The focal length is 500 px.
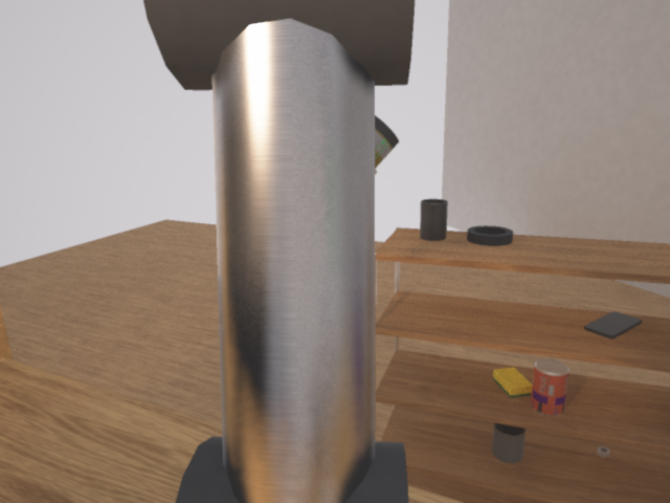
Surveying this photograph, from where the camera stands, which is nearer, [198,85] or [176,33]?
[176,33]

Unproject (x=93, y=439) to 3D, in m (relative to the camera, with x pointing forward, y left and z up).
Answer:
(0.561, 0.269, -0.210)

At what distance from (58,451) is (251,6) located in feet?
1.74

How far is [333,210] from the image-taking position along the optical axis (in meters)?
0.23

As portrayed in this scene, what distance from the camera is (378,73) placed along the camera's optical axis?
24.1 cm

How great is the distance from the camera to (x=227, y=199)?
0.770 feet

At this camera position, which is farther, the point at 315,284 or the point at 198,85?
the point at 198,85

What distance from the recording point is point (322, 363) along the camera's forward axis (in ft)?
0.76

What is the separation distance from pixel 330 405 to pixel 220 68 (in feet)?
0.54

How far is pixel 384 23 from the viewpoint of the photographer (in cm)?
21.4

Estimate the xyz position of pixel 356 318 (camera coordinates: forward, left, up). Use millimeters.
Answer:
(241, -10, -32)

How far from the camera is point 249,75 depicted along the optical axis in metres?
0.22

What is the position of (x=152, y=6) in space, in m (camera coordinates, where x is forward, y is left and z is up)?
(0.215, 0.078, 0.105)

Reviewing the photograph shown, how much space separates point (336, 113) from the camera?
22.4cm

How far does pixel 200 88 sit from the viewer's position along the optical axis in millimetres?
258

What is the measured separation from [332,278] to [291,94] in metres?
0.08

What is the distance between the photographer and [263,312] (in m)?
0.23

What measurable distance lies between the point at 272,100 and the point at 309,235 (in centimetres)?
6.1

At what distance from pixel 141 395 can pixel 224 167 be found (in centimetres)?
233.5

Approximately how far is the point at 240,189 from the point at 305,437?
118 millimetres
